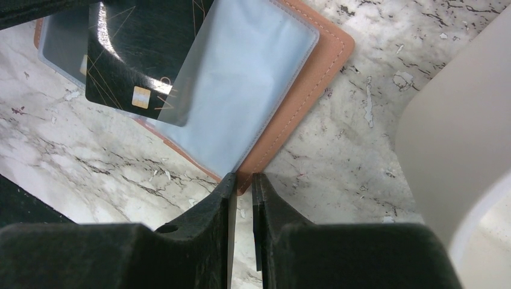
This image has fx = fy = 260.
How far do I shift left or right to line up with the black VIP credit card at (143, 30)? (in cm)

It comes to 5 cm left.

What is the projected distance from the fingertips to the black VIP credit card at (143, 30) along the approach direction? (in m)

0.04 m.

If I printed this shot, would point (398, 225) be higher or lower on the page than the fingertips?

Point (398, 225) is lower in the shot.

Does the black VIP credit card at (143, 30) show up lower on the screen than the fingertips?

No.

